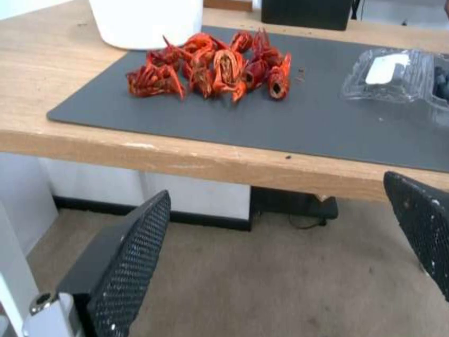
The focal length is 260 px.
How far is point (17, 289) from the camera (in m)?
0.533
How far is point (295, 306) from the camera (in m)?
1.023
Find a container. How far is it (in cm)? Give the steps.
Position in the image: (138, 9)
Opposite edges: (92, 11), (202, 11)
Size in pixels = 202 − 92 = 110 px
Physical size ≈ 18.3 cm
Depth = focal length × physical size ÷ size in pixels = 260 × 18.3 ÷ 110 = 43.3 cm
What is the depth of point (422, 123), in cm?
33.3
